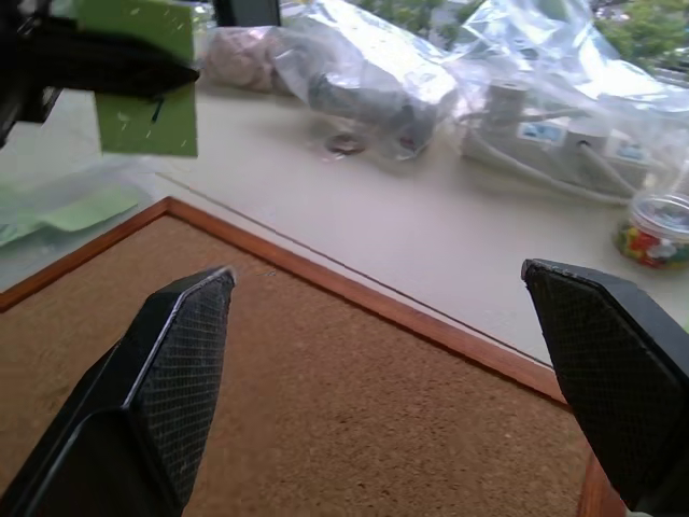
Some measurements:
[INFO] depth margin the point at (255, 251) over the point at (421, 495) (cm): 13.6
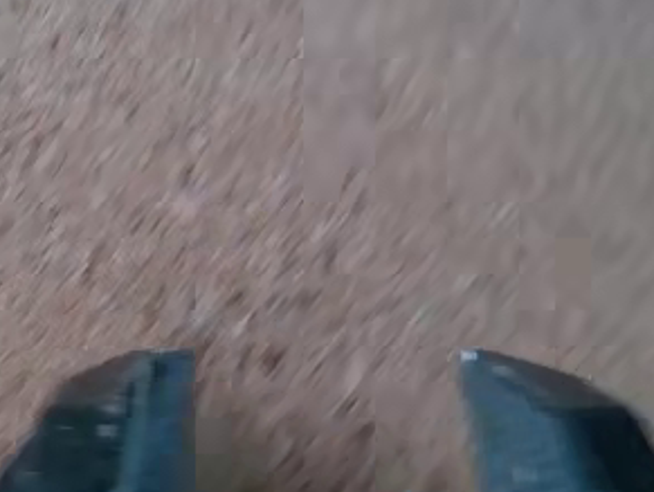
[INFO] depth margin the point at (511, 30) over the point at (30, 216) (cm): 3.7
